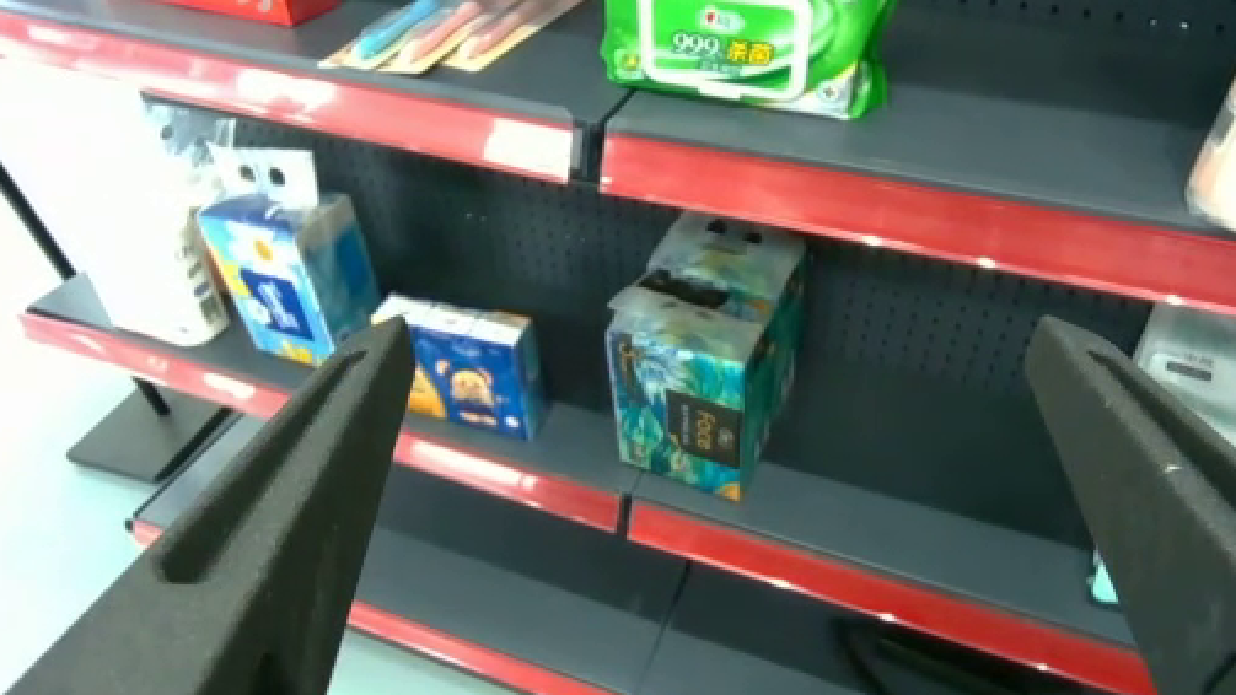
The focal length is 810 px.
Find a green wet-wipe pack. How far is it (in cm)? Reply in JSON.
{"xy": [745, 6], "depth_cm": 50.3}
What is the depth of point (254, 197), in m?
0.82
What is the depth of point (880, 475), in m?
0.82
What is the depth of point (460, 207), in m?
0.94
